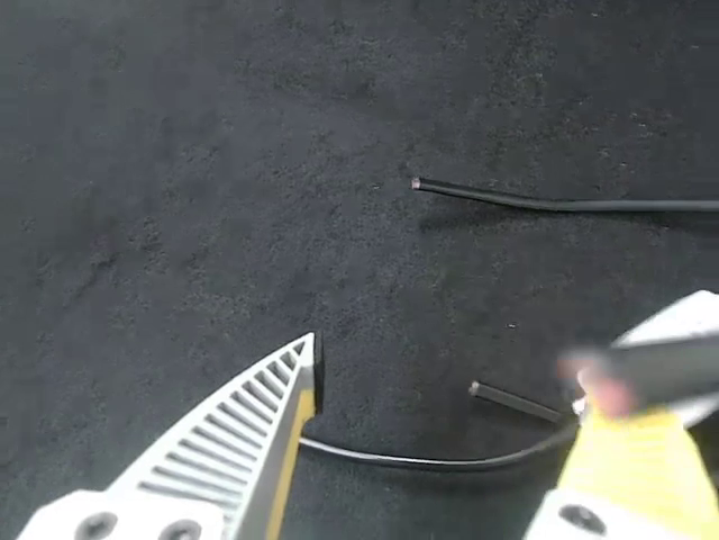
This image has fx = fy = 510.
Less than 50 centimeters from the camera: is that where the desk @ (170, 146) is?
yes
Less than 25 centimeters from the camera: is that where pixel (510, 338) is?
yes
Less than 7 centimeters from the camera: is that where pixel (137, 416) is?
no
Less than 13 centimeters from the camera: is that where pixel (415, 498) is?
no
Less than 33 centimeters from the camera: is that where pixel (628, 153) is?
yes
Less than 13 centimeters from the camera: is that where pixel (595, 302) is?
no
